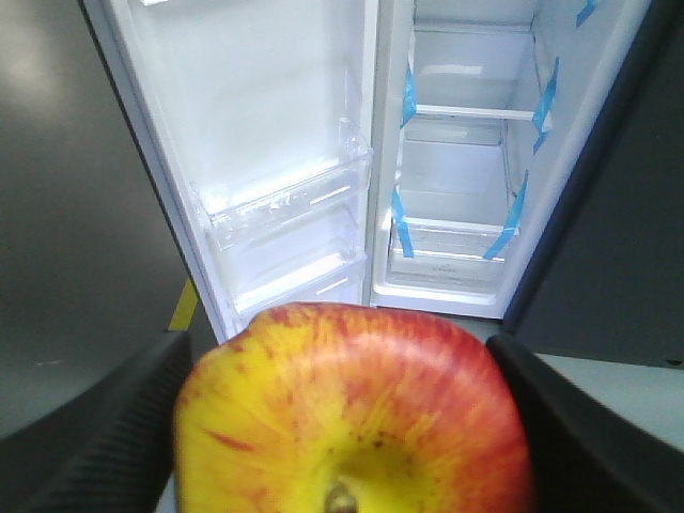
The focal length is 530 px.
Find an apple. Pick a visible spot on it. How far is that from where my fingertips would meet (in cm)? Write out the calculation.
Where the fingertips would meet: pixel (340, 373), depth ≈ 12.0 cm
Apple: pixel (354, 406), depth ≈ 9.1 cm
Ahead = object depth - fingertip depth = 9.1 - 12.0 = -2.9 cm
Right of the fingertips ≈ 0.2 cm
Down from the fingertips ≈ -0.2 cm
Total distance = √(ahead² + right² + down²) = √((-2.9)² + 0.2² + (-0.2)²) = 2.9 cm
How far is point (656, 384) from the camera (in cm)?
116.8
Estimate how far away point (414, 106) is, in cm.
92.3
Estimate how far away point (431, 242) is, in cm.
110.7
